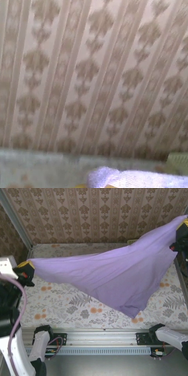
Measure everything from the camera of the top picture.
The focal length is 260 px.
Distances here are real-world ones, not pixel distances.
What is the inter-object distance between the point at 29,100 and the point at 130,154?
0.416m

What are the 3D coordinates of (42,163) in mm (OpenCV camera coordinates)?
(-157, 208, 766)

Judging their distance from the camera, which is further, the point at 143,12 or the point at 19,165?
the point at 19,165

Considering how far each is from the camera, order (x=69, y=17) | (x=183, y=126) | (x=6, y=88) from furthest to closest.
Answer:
(x=183, y=126), (x=6, y=88), (x=69, y=17)

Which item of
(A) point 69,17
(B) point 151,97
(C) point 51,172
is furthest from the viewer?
(B) point 151,97

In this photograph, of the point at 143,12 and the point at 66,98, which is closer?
the point at 143,12

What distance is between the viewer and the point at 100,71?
73.1 cm

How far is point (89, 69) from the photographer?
0.722 m

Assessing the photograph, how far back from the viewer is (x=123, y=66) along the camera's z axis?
0.740 meters

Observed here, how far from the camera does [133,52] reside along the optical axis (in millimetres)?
725

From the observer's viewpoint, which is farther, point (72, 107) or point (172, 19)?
point (72, 107)

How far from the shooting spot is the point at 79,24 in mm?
653

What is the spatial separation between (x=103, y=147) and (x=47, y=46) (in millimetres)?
399

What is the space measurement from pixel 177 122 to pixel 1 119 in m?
0.578

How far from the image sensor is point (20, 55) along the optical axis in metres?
0.660

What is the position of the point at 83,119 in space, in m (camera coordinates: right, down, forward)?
(-0.034, 0.080, 0.802)

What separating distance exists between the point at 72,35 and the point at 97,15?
8.0 centimetres

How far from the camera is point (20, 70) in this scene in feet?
2.230

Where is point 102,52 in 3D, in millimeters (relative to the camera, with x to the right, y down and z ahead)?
(22, -112, 705)

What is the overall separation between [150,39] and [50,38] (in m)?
0.272

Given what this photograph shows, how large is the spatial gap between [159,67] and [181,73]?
7.7 cm

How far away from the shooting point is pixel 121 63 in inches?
28.87

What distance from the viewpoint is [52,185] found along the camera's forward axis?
70.0 centimetres
